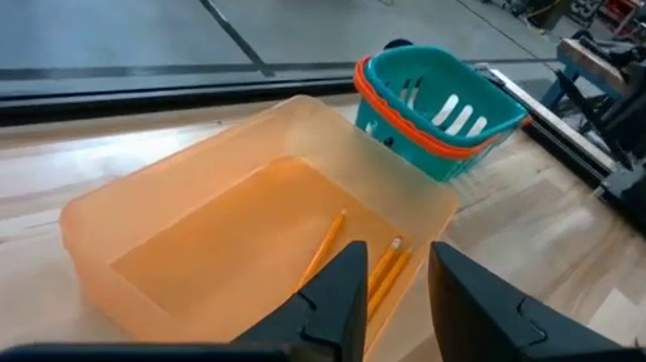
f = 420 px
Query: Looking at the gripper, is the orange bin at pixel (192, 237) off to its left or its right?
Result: Left.
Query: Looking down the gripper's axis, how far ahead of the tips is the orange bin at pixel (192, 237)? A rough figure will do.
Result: Around 20 cm.
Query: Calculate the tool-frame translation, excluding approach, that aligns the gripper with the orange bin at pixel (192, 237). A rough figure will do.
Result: Left by 15 cm, down by 9 cm.
